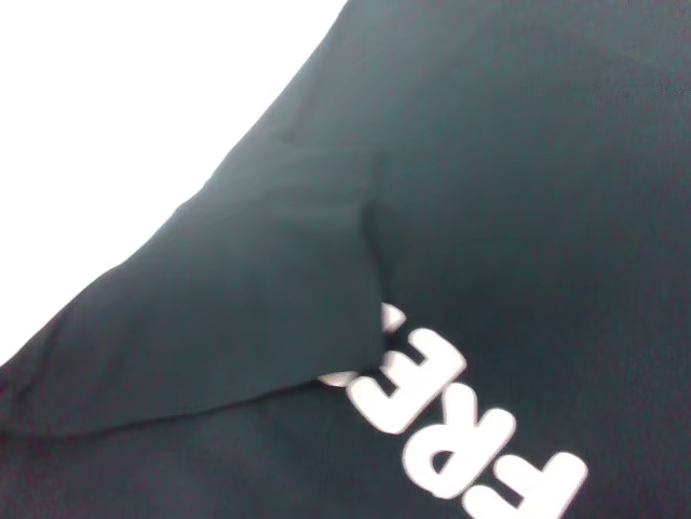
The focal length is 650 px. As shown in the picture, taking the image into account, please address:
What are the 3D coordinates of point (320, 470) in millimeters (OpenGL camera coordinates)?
(-15, -101, -316)

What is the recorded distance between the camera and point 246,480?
0.320 m

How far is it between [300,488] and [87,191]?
277 millimetres

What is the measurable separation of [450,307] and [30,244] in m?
0.296

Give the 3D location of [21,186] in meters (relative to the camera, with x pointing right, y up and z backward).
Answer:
(-0.246, 0.055, -0.491)

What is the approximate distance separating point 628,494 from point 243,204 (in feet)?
0.889

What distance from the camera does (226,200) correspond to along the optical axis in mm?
429

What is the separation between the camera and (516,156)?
0.396 meters

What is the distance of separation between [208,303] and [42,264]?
0.141m

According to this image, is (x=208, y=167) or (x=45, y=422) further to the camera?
(x=208, y=167)

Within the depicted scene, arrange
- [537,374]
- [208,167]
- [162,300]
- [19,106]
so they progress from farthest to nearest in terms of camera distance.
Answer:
1. [19,106]
2. [208,167]
3. [162,300]
4. [537,374]

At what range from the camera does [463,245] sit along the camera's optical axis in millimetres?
369

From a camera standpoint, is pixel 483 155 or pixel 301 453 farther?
pixel 483 155

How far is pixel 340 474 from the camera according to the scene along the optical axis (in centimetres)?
31.3

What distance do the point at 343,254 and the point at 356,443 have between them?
11.2 cm

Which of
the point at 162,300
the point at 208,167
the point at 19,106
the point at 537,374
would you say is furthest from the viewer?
the point at 19,106

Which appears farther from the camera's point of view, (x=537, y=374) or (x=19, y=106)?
(x=19, y=106)

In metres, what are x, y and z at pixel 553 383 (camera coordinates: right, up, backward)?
(0.096, -0.059, -0.314)

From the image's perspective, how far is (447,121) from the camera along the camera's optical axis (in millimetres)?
426

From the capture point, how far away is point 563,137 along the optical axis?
395 millimetres

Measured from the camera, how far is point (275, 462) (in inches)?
12.65

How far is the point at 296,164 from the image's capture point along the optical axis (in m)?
0.434

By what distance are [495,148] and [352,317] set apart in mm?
141
